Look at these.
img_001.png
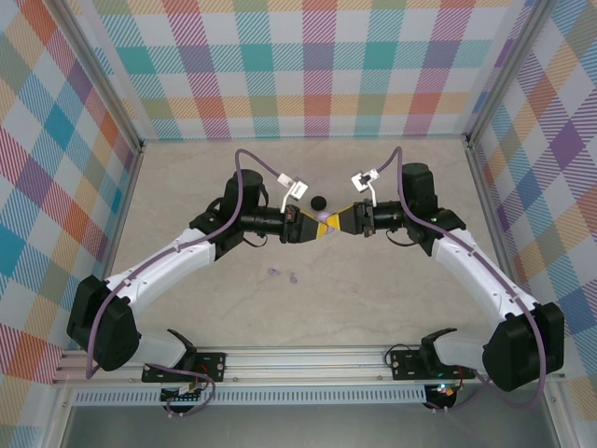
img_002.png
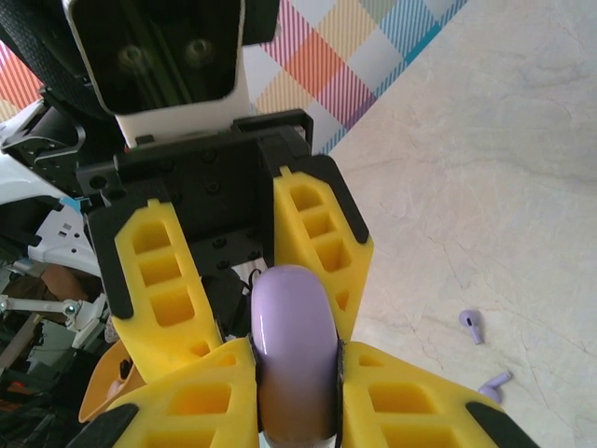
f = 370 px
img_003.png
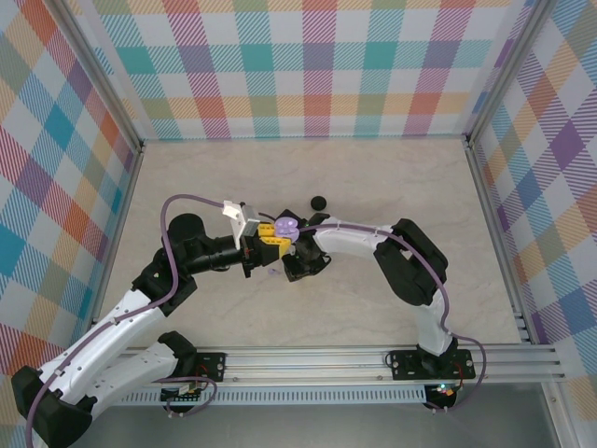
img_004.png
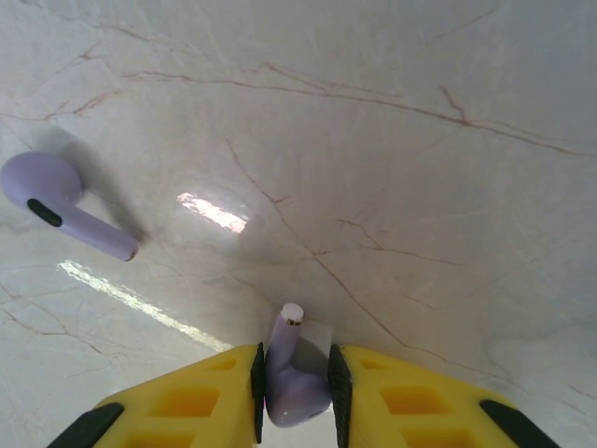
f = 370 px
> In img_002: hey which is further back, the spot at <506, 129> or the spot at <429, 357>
spot at <506, 129>
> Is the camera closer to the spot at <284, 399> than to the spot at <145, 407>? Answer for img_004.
no
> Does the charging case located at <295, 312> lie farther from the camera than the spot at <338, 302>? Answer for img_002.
no
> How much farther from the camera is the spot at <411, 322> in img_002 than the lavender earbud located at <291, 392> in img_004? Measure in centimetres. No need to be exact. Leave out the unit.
31
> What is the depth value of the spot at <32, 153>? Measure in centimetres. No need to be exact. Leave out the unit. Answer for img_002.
24
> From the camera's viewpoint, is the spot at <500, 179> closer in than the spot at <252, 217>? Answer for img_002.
no
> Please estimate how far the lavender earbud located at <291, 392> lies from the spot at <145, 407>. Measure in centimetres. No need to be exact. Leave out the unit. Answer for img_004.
3
